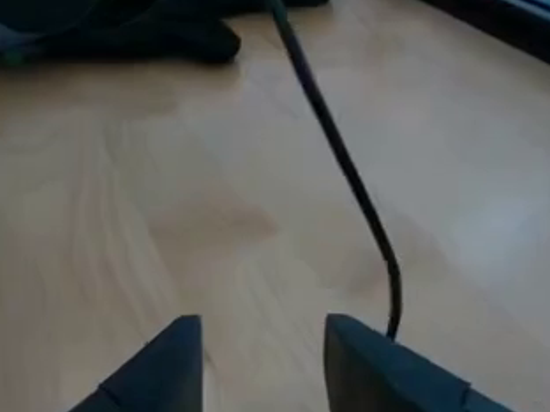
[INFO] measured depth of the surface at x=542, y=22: 12 in.
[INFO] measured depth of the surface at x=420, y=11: 14 in.
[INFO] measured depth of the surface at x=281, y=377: 6 in.
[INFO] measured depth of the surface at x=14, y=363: 6 in.
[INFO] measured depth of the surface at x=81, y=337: 7 in.
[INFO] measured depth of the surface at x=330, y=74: 12 in.
